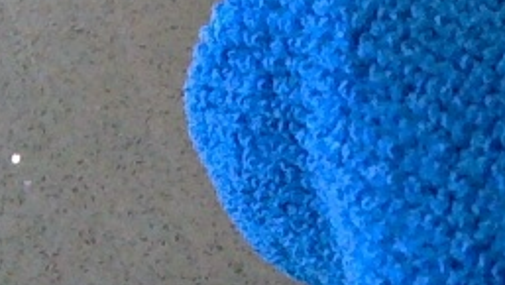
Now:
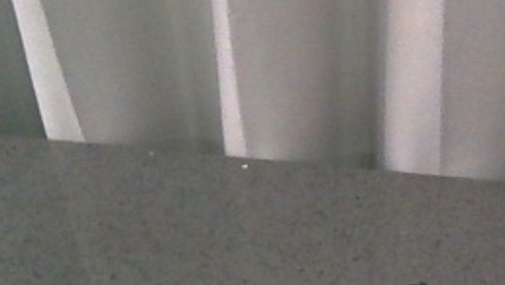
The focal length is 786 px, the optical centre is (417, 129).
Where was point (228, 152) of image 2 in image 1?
out of view
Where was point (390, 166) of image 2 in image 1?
out of view
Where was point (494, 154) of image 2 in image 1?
out of view
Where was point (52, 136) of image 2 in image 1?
out of view
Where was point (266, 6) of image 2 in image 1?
out of view
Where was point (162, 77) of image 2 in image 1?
out of view
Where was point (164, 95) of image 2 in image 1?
out of view
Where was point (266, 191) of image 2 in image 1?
out of view
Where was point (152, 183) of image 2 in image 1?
out of view
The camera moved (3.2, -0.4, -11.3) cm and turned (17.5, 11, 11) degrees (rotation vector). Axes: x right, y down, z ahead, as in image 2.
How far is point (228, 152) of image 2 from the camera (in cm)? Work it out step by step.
Match in image 1: out of view, so can't triangulate
Estimated depth ≈ 66.4 cm
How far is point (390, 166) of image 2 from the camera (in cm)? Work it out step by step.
Match in image 1: out of view, so can't triangulate
Estimated depth ≈ 66.2 cm
